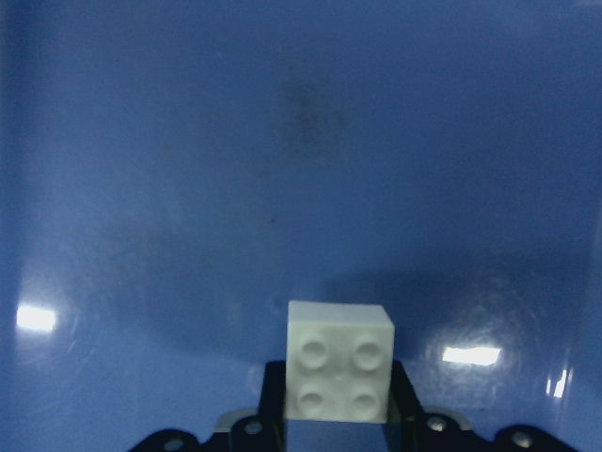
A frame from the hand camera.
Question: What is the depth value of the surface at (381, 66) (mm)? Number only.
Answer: 150

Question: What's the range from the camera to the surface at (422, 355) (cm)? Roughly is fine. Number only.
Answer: 16

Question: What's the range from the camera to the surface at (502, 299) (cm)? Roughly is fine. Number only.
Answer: 16

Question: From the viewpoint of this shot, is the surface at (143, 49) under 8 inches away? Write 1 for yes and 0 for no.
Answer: 1

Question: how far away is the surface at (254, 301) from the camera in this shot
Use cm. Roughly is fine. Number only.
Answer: 16

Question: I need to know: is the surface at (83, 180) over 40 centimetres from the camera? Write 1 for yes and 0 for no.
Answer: 0

